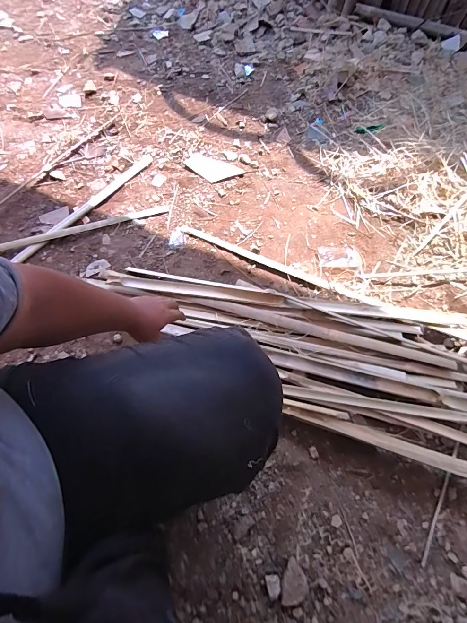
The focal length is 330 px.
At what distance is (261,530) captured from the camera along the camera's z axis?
2.312ft

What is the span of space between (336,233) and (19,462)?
91.0 cm

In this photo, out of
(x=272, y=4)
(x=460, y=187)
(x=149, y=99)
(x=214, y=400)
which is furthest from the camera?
(x=272, y=4)

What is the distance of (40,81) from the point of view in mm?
1202

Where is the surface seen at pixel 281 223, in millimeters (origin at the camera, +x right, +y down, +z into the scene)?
(146, -274, 979)

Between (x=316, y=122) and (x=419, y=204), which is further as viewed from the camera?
(x=316, y=122)

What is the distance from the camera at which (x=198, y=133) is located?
1108mm

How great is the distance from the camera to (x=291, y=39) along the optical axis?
1343 millimetres

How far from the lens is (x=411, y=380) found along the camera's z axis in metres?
0.797

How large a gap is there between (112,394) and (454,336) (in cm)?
84.1

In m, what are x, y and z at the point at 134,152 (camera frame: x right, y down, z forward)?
(-0.337, -0.545, 1.052)

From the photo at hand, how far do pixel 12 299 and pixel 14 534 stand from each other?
19.6cm

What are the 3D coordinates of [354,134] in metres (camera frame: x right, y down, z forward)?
(0.435, -0.647, 1.130)

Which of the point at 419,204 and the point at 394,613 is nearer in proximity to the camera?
the point at 394,613

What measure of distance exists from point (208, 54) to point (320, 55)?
19.23 inches

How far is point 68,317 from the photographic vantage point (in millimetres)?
437

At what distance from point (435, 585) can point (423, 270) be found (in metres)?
0.683

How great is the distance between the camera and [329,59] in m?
1.266

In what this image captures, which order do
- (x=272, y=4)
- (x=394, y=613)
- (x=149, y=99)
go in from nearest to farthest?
(x=394, y=613)
(x=149, y=99)
(x=272, y=4)

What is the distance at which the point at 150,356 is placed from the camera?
387 millimetres

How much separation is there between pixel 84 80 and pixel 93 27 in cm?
46.0

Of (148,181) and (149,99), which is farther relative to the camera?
(149,99)

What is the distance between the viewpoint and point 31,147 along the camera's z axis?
1.024m
